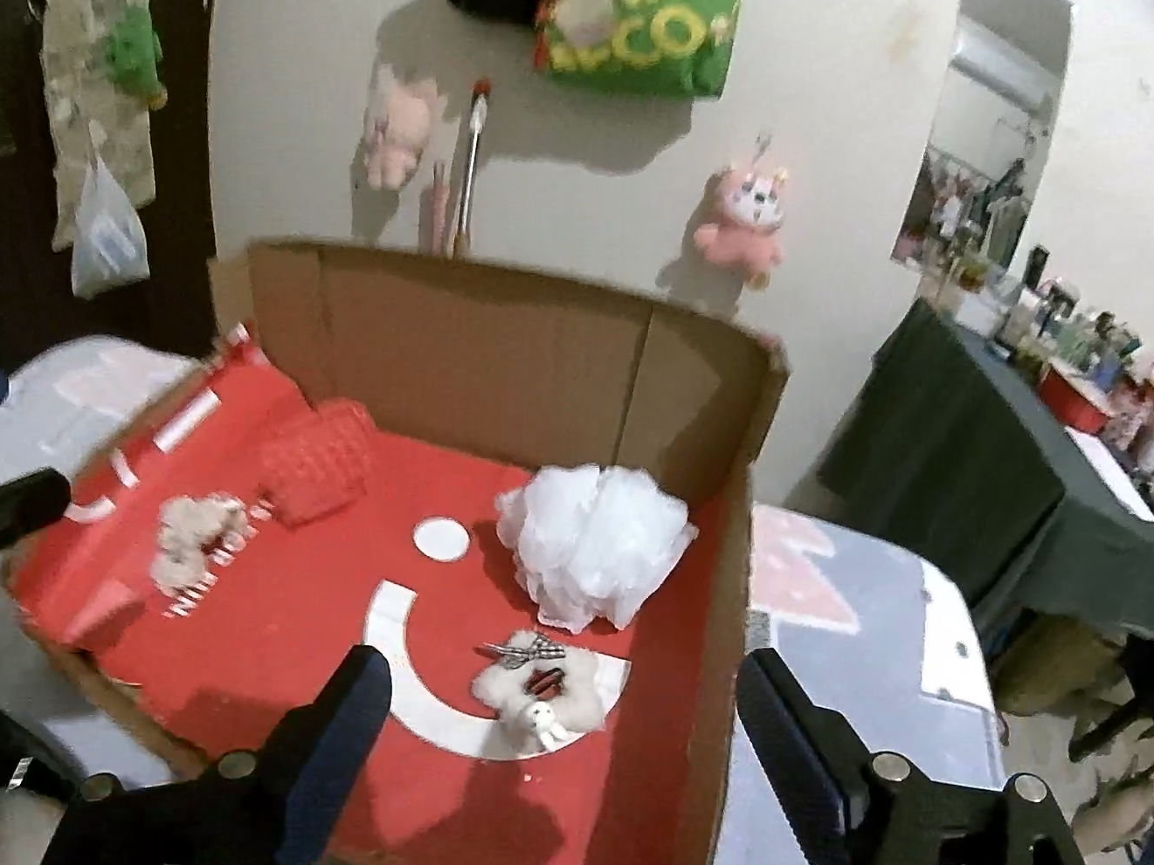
Work out which of the shallow cardboard box and the white bath pouf is closer to the camera.

The white bath pouf, by the look of it.

Is it the pale printed cloth or the small fluffy white hair clip that's closer to the camera?

The small fluffy white hair clip is in front.

Can you see whether the dark-clothed side table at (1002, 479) or the beige scrunchie is farther from the camera?

The dark-clothed side table.

